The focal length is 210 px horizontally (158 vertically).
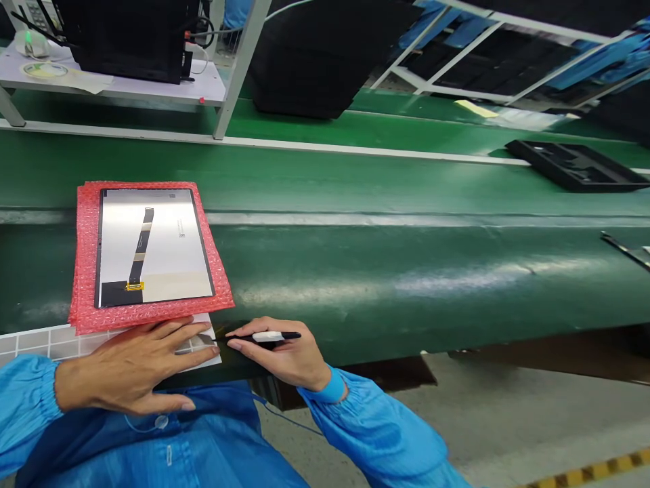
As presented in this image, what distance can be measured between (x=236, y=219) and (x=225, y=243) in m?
0.073

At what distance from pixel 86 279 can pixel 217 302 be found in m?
0.177

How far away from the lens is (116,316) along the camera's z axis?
6.89 inches

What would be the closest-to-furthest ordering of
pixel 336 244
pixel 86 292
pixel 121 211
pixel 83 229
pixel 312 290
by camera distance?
pixel 86 292, pixel 83 229, pixel 121 211, pixel 312 290, pixel 336 244

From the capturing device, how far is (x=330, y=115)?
82.1cm

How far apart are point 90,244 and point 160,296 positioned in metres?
0.138

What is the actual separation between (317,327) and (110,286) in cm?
32.4

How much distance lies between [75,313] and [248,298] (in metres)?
0.250

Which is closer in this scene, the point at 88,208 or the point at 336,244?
the point at 88,208

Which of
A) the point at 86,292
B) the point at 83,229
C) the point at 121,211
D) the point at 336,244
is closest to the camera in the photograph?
the point at 86,292

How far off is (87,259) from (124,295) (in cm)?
8.3

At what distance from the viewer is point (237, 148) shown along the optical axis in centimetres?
53.5

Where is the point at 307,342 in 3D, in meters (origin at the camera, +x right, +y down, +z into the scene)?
(-0.017, 0.147, 0.278)

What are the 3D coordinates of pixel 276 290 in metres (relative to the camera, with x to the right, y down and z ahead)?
(-0.071, 0.104, 0.386)

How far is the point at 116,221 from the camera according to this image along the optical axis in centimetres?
21.6

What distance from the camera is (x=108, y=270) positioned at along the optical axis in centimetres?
18.6

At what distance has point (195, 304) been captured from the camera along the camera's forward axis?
245 millimetres

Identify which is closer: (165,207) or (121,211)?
(121,211)

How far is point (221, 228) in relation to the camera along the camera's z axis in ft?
1.245

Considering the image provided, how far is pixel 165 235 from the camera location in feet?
0.832

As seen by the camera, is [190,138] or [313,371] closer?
[313,371]

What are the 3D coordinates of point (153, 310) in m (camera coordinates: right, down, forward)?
(-0.185, 0.112, 0.207)

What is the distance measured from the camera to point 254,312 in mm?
346
